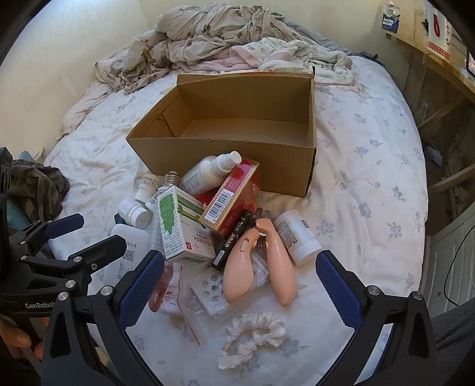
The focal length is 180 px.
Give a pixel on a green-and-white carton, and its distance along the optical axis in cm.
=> x=178, y=226, 16.5 cm
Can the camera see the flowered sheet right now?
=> yes
